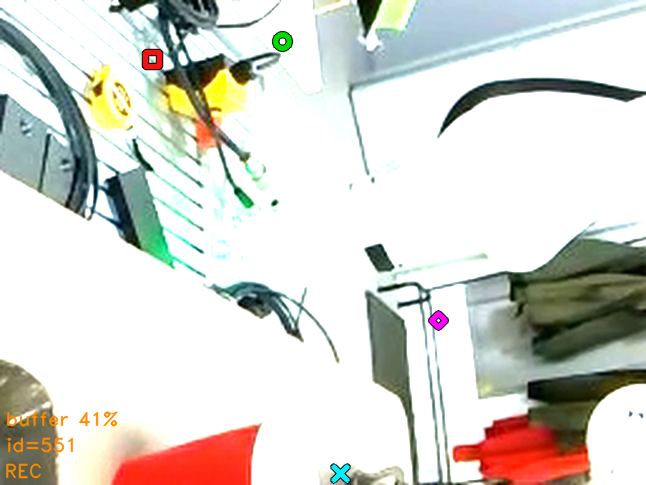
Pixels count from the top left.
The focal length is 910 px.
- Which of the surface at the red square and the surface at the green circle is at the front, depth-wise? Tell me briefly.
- Going with the surface at the red square.
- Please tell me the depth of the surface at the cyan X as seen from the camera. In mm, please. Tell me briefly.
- Somewhere near 951 mm.
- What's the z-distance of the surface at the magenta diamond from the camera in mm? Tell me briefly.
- Depth: 4635 mm.
